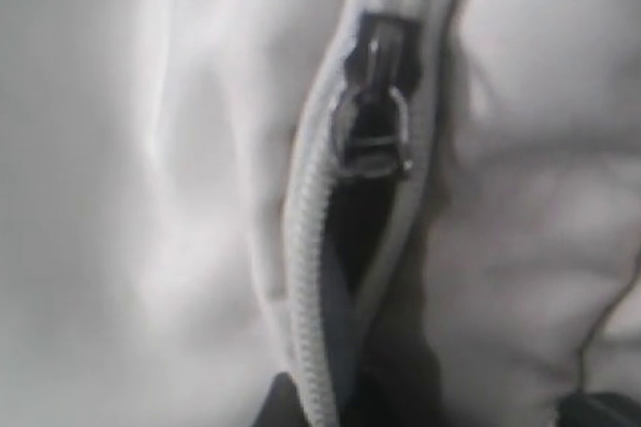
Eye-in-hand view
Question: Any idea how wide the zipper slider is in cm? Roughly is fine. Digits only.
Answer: 1

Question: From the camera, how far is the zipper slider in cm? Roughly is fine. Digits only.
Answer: 11

